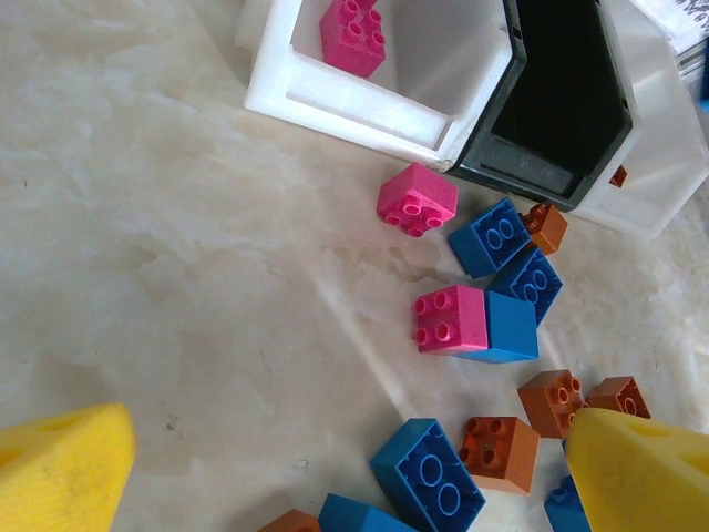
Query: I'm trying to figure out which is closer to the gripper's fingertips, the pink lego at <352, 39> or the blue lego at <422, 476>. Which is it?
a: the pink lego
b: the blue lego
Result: b
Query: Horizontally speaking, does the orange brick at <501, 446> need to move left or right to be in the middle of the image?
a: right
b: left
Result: b
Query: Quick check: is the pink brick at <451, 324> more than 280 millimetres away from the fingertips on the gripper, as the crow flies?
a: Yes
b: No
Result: b
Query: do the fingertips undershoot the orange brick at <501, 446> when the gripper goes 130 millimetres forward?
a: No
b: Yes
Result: a
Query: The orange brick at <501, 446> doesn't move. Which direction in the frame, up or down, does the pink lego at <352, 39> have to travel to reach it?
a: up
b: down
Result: b
